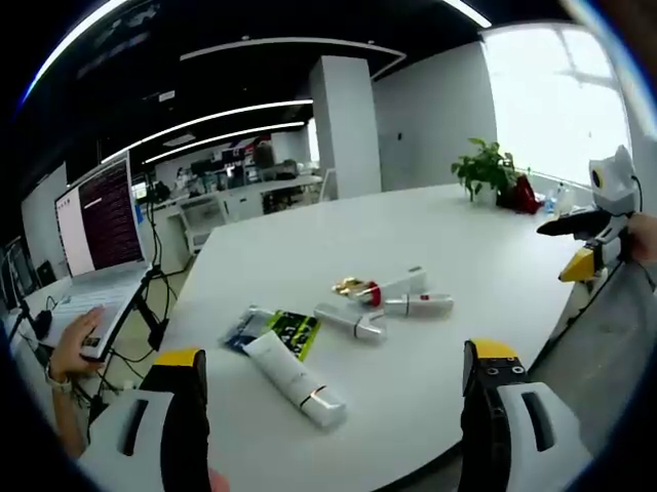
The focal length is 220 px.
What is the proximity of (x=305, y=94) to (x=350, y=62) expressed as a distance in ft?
7.293

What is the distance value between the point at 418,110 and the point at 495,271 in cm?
320.5

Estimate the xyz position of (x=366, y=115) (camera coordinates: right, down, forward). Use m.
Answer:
(0.489, -1.900, 2.724)

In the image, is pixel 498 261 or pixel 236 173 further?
pixel 236 173

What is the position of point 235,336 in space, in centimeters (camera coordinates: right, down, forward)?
(-17.2, 16.0, 33.4)

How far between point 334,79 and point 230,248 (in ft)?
9.331

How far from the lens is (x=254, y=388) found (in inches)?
9.44

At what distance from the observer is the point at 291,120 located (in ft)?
17.249

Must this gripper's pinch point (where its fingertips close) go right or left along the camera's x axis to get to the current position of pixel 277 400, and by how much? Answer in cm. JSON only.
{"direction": "left", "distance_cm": 6.9}

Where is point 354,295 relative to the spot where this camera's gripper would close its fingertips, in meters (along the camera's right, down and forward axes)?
(0.041, 0.039, 0.262)

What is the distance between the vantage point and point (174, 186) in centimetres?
448.4

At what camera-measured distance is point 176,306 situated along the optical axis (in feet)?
1.393

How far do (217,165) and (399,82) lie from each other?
172.20 inches

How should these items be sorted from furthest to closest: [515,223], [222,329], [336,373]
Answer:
[515,223] → [222,329] → [336,373]

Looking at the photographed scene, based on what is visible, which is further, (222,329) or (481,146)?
(481,146)

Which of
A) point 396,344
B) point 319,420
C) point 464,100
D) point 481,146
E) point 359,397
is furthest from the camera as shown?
point 464,100

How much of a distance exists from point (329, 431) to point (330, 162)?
10.189 feet

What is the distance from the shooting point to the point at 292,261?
59.2 centimetres

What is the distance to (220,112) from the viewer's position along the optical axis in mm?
3768

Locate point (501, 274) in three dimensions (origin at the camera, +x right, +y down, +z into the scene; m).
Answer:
(0.399, 0.066, 0.401)

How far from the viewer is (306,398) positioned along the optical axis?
0.204m

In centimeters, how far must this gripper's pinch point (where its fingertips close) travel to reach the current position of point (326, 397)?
14.6

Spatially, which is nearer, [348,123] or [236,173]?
[348,123]

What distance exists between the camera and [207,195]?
5.437ft

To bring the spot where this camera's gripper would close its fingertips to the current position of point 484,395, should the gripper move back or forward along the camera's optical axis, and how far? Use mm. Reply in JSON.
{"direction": "back", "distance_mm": 77}

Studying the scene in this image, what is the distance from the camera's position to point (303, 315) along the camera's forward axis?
0.380 meters

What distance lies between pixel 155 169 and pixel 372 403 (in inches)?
266.35
